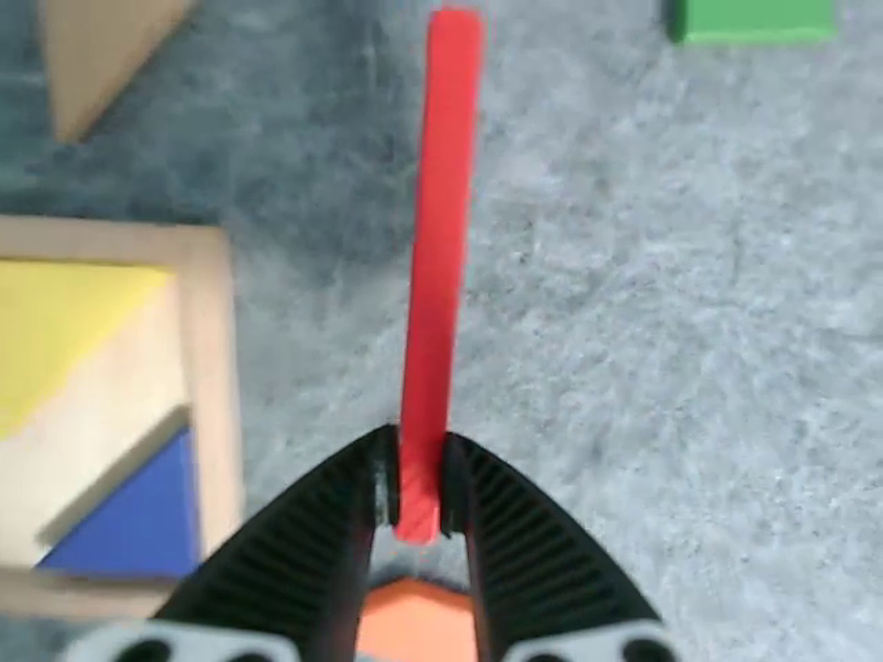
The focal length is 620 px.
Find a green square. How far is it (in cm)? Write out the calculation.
Location: (751, 21)
Endpoints: (662, 22), (835, 22)
Size in the image = 835 - 662 = 173 px
True size ≈ 4.0 cm
Depth = focal length × true size / size in the image = 620 × 4.0 / 173 = 14.3 cm
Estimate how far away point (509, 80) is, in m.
0.158
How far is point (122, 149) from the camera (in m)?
0.160
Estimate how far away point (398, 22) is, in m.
0.154
